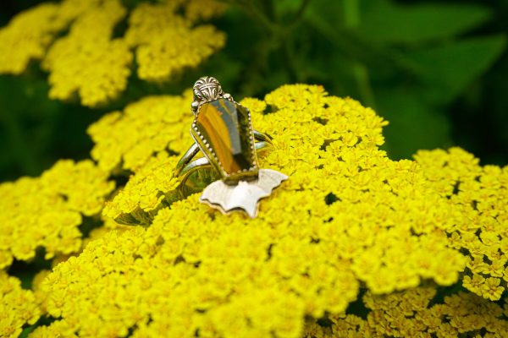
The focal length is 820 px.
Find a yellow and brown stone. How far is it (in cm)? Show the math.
Position in the image: (229, 138)
Endpoints: (211, 101), (247, 179)
Apparent span = sqrt((247 - 211)**2 + (179 - 101)**2) = 86 px
True span ~ 1.8 cm
Depth = focal length * true span / apparent span = 820 * 1.8 / 86 = 17.2 cm
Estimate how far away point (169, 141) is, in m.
0.206
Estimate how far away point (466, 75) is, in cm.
26.2
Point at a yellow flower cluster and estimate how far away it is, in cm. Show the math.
Position in the image: (474, 215)
Endpoints: (454, 148), (499, 297)
Apparent span = sqrt((499 - 454)**2 + (297 - 148)**2) = 156 px
True span ~ 3.5 cm
Depth = focal length * true span / apparent span = 820 * 3.5 / 156 = 18.4 cm
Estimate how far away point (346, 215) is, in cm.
16.3
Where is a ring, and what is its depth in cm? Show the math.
Position in the image: (227, 152)
Endpoints: (201, 78), (251, 216)
Apparent span = sqrt((251 - 201)**2 + (216 - 78)**2) = 147 px
True span ~ 3.0 cm
Depth = focal length * true span / apparent span = 820 * 3.0 / 147 = 16.7 cm
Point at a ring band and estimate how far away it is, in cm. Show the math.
Position in the image: (204, 161)
Endpoints: (174, 170), (269, 137)
Apparent span = sqrt((269 - 174)**2 + (170 - 137)**2) = 101 px
True span ~ 2.2 cm
Depth = focal length * true span / apparent span = 820 * 2.2 / 101 = 17.9 cm
